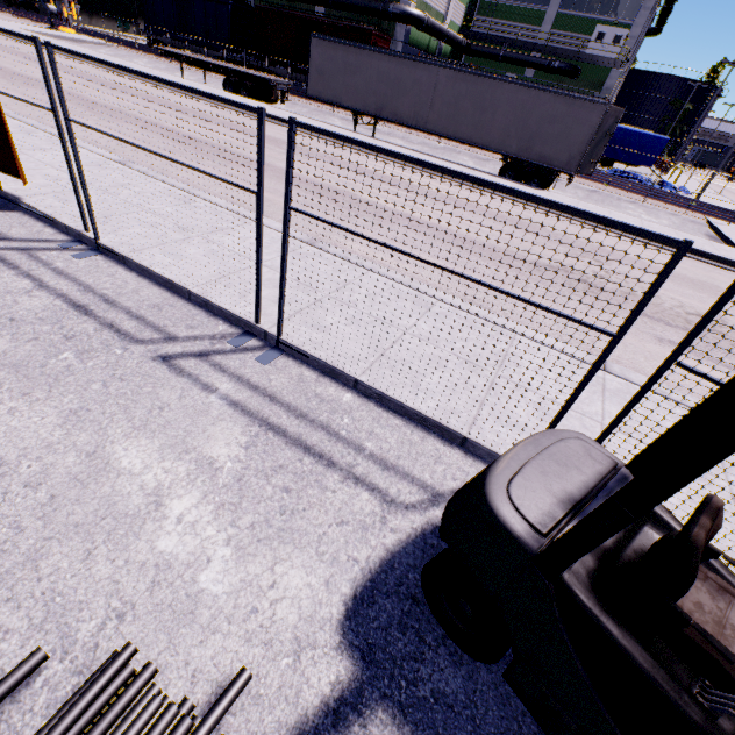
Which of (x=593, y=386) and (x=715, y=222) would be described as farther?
(x=715, y=222)

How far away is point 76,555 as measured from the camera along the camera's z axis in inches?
91.7

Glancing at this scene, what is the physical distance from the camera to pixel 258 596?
2.35 metres

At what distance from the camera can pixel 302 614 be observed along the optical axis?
232cm

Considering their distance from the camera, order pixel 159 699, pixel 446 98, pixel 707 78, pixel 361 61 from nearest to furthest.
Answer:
1. pixel 159 699
2. pixel 446 98
3. pixel 361 61
4. pixel 707 78

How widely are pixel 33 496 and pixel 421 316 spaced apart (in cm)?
441

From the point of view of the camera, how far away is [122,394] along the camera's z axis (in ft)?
11.0

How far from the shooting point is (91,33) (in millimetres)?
37420

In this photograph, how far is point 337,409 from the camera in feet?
12.3

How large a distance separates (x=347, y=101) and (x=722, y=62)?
133 feet

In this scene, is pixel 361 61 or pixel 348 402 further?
pixel 361 61

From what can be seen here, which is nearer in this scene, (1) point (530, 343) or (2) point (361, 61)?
(1) point (530, 343)

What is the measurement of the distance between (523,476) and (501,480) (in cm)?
13

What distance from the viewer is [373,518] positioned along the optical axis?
9.58 feet

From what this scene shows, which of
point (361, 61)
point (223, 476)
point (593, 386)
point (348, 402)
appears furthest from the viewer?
point (361, 61)

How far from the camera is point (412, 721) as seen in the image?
204 cm

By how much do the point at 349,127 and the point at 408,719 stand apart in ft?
92.3

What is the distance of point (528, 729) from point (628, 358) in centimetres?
568

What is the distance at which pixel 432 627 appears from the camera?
2.41 meters

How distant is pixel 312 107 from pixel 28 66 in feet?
51.1

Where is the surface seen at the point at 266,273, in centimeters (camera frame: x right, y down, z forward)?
(-146, -136, 539)

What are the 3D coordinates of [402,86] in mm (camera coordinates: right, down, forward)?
(1756, -13973, 18479)

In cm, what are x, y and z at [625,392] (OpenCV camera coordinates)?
(331, 32, 479)
